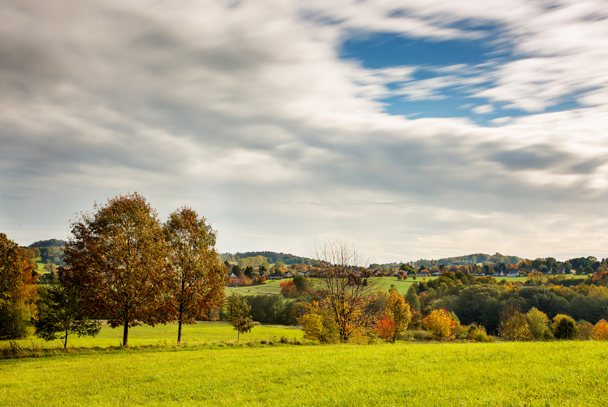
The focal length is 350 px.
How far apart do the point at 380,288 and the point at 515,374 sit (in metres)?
24.3

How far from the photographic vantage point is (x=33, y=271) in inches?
2763

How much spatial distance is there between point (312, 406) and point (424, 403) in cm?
314

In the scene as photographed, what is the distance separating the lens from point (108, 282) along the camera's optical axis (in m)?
29.0

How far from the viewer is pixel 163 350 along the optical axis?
25062 millimetres

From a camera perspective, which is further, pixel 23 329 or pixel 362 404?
pixel 23 329

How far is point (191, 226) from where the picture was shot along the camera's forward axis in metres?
33.8

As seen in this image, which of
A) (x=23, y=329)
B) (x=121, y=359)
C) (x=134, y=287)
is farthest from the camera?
(x=23, y=329)

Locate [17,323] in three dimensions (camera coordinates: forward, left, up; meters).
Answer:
(53.56, 44.28, -18.59)

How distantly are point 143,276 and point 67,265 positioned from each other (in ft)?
24.8

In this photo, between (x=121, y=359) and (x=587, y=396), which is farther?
(x=121, y=359)

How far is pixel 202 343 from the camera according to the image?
28266 millimetres

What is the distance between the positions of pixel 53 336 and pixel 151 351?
15862 mm

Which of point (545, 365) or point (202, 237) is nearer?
point (545, 365)

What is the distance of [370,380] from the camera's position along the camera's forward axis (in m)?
11.9

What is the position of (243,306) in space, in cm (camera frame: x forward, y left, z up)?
(5450, 947, -1624)

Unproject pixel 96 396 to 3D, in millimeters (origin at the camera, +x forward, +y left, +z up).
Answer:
(12977, 7785, -7234)

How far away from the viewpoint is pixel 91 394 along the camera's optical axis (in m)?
13.4

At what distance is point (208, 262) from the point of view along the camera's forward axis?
108ft

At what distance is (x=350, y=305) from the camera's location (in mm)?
31469

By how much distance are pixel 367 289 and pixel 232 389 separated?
75.0ft

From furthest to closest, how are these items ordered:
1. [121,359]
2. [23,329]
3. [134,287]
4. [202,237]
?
1. [23,329]
2. [202,237]
3. [134,287]
4. [121,359]

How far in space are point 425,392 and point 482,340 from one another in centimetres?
5786
